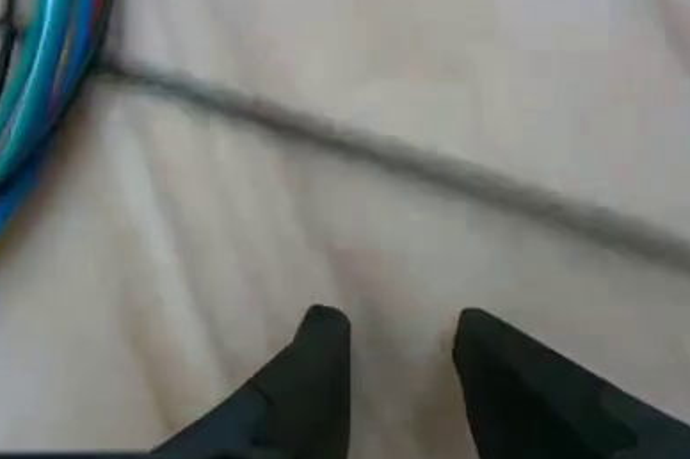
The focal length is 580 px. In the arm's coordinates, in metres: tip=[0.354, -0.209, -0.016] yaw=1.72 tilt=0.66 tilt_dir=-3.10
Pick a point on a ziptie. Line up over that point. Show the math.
Ziptie: at (459, 175)
Spot straight below the gripper: (410, 334)
Error right in the picture ≈ 0.006 m
Error up in the picture ≈ 0.023 m
Picture right, in the arm's axes = (cos(yaw), sin(yaw)) = (cos(1.72), sin(1.72)) = (-0.149, 0.989)
Picture up, in the arm's axes = (-sin(yaw), cos(yaw)) = (-0.989, -0.149)
Move = error right · picture right + error up · picture up = 0.006 · (-0.149, 0.989) + 0.023 · (-0.989, -0.149) = (-0.024, 0.003) m
Goal = tip + move = (0.354, -0.209) + (-0.024, 0.003) = (0.330, -0.206) m
Distance to move = √((-0.024)² + 0.003²) = 0.024 m
Already lined up (within 0.02 m)? 0.024 ≥ 0.02, so no
